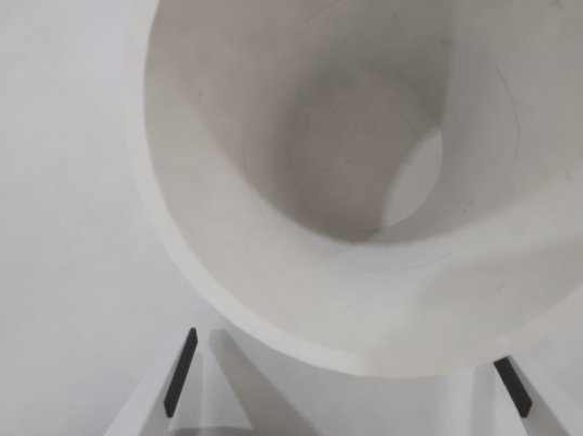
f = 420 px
Gripper needs to go left or right to reach point (117, 21)? Reply in plain English.
Going by the photo, left.
lateral/vertical alignment correction for point (81, 274)
Answer in inches. Reply in plain English.
Jog 3.3 inches to the left and 0.4 inches up.
would 0.77 inches of forward travel leave the gripper short of point (117, 21)
(yes/no)
yes
how far is point (81, 274) in front of gripper along the direction its pointing
Answer in inches. Reply in plain English.
Approximately 0.7 inches.
